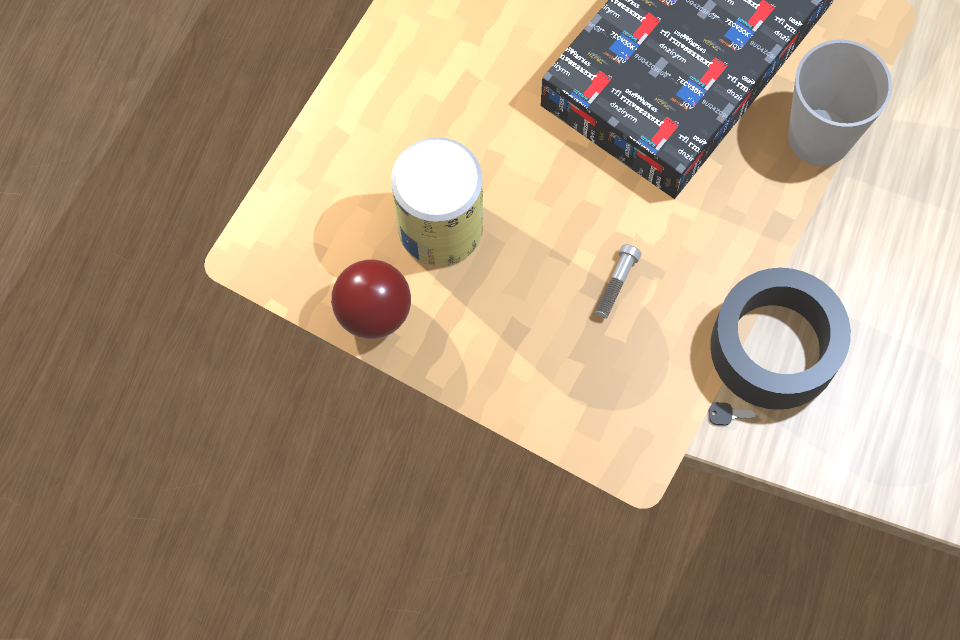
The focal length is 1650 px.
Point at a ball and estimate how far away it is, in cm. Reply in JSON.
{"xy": [371, 299], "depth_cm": 134.4}
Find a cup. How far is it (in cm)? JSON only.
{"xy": [836, 96], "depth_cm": 143.9}
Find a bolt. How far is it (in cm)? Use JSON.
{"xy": [618, 279], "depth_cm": 140.1}
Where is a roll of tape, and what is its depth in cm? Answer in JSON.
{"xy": [800, 300], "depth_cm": 138.1}
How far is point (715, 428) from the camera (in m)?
1.374
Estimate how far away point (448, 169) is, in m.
1.331
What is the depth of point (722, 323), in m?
1.352
